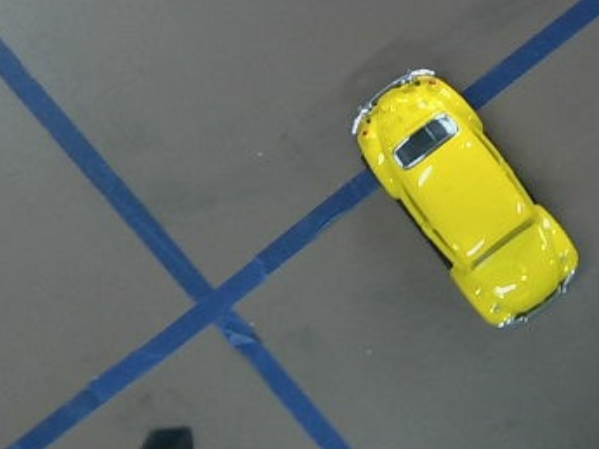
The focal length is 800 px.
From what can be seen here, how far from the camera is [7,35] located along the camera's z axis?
326mm

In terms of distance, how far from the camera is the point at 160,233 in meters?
0.34

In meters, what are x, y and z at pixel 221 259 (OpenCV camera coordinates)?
(-0.032, 0.014, 0.344)

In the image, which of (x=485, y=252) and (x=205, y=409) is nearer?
(x=485, y=252)

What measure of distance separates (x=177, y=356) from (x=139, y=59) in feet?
0.41

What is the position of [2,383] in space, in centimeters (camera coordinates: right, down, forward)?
(-12.4, 6.6, 35.9)

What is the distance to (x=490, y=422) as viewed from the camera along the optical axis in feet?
1.17

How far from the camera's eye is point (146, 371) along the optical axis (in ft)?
1.17

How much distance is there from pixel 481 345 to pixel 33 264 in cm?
19.2

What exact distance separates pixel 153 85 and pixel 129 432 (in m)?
0.15

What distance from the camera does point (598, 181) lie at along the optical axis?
332 mm

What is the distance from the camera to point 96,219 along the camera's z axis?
0.34m

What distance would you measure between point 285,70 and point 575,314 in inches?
6.44

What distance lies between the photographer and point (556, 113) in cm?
32.6

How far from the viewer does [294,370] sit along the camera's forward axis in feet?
1.16

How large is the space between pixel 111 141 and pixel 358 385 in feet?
0.48

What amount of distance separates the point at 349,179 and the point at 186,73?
0.08 metres

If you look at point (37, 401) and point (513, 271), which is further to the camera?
point (37, 401)

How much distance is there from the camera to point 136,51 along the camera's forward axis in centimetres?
32.6

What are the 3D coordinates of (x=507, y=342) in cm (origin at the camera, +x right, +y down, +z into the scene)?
(9.1, 5.2, 34.9)
